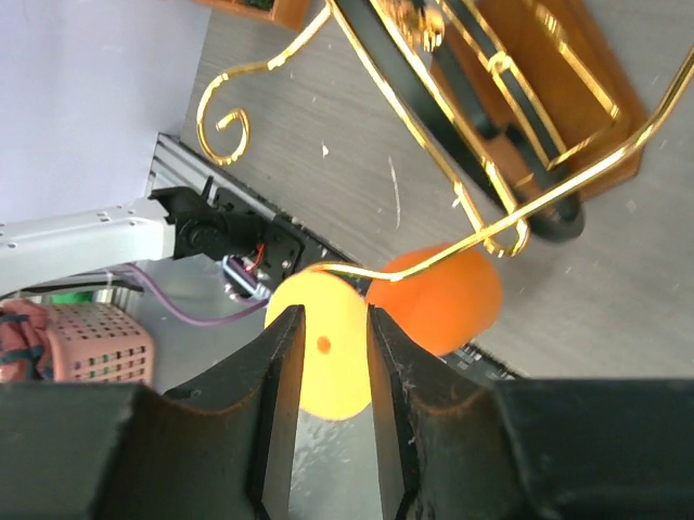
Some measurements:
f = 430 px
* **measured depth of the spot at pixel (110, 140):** 72.3 centimeters
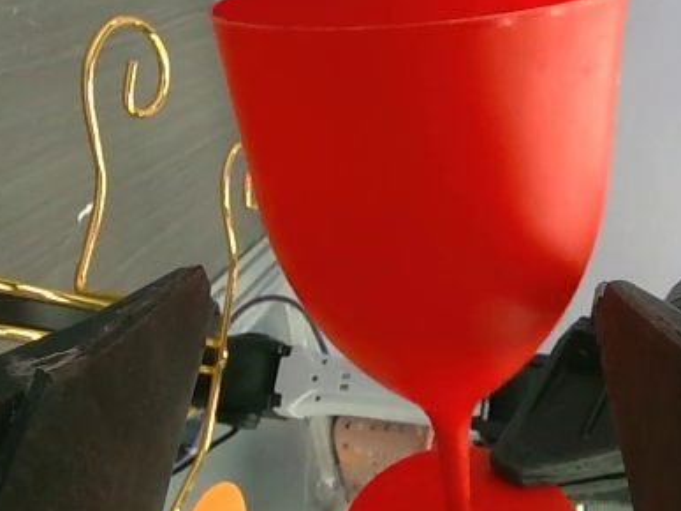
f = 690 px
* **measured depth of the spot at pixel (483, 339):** 13.9 centimeters
